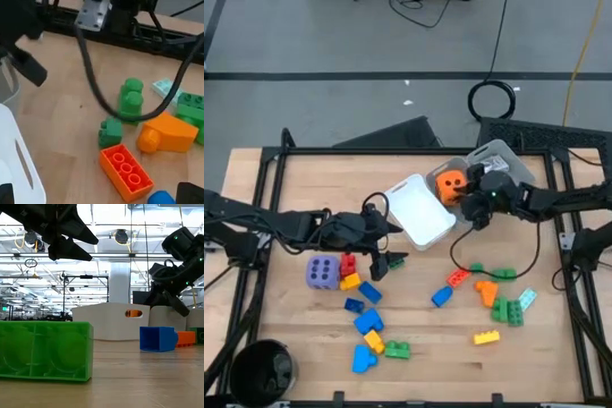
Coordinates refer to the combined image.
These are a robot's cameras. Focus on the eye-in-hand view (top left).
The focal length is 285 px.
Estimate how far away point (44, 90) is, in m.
0.42
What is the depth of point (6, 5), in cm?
22.5
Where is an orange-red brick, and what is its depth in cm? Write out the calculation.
Pixel: (125, 172)
Edge pixels: (108, 147), (141, 196)
Size in the image = √((141 - 108)² + (196 - 147)²) = 59 px
Real size ≈ 6.7 cm
Depth = focal length · real size / size in the image = 285 · 6.7 / 59 = 32.4 cm
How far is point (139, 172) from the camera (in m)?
0.32
